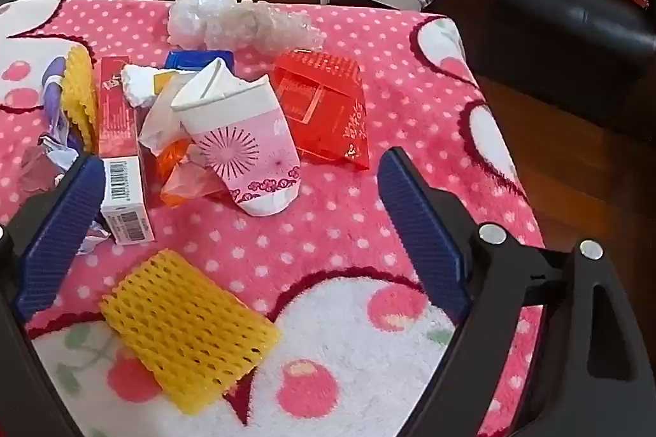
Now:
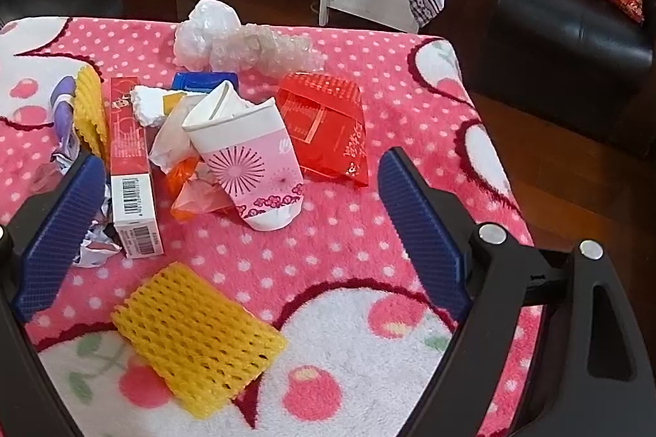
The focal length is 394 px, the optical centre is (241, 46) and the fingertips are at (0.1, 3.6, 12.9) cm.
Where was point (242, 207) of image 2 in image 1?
[235, 191]
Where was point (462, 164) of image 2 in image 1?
[466, 147]
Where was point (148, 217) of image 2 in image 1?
[136, 202]
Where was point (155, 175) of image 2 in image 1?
[145, 157]
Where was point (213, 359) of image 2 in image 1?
[203, 353]
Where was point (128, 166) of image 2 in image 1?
[116, 149]
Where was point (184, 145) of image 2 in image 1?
[174, 126]
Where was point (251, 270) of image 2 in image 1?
[246, 257]
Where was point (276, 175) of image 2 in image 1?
[271, 158]
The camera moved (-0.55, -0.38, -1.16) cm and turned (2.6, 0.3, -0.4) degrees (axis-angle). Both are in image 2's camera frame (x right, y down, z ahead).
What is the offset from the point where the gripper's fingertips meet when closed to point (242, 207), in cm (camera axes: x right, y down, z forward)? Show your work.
Same point in image 1: (235, 191)
Lens distortion: small
Without the rotation = (235, 191) rotated by (-2.6, -0.3, 0.4) degrees = (232, 212)
Disparity in x = 232 - 242 = -10 px
Pixels from centre = 232 - 241 = -9 px
Depth = (focal length * move right - pixels from centre * move ahead) / disparity = (394 * (-0.55) - (-9) * (-1.16)) / (-10) = (-216.7 - 10.44) / (-10) = -227.14 / (-10) = 22.7 cm
Right of the camera ~ 0.1 cm
Down from the camera ~ 9.8 cm
Offset = (right, down, depth) - fingertips = (0.1, 9.8, 22.7) - (0.1, 3.6, 12.9) = (0.0, 6.2, 9.8) cm
Is that point where the fingertips would close? no
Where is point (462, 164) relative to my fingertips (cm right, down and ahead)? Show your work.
Same point in image 1: (466, 147)
Lens distortion: too large to triangulate
Depth by eye ~ 24.6 cm
Right of the camera ~ 16.3 cm
Down from the camera ~ 8.6 cm
Offset = (right, down, depth) - fingertips = (16.3, 8.6, 24.6) - (0.1, 3.6, 12.9) = (16.2, 5.0, 11.7) cm
Is that point where the fingertips would close? no
